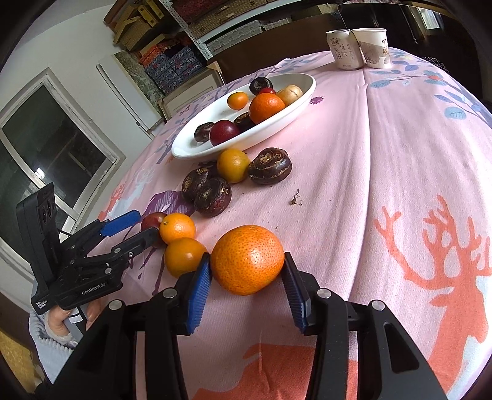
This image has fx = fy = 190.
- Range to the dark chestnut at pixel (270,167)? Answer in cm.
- About 16.5 centimeters from the camera.
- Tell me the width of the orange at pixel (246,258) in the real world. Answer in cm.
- 4.2 centimeters wide.
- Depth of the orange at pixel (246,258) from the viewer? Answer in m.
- 0.098 meters from the camera.
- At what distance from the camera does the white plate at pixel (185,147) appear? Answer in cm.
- It's about 30.3 centimeters away.
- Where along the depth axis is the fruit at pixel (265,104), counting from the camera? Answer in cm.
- It's 19.2 centimeters away.
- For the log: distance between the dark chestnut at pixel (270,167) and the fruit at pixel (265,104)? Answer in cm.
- Best guess: 8.6 centimeters.
